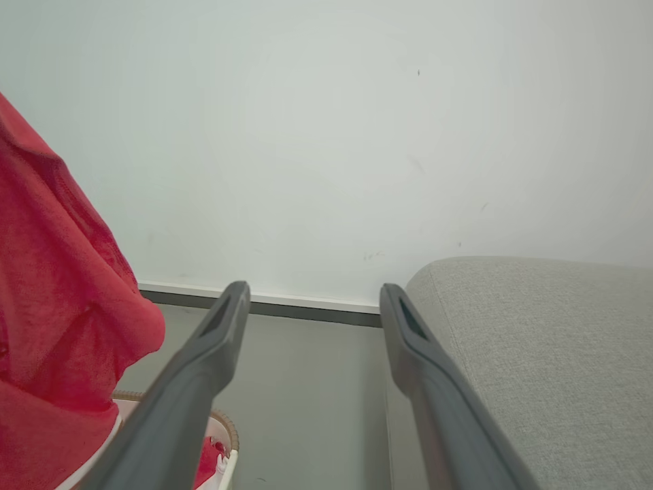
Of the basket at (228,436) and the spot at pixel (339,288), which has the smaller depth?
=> basket at (228,436)
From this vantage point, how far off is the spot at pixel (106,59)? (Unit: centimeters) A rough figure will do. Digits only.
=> 68
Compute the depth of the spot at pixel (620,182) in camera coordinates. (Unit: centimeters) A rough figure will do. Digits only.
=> 67
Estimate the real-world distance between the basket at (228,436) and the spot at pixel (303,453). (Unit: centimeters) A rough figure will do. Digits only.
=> 19
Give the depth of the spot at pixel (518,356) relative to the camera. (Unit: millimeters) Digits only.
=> 309
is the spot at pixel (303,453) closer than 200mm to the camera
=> No.
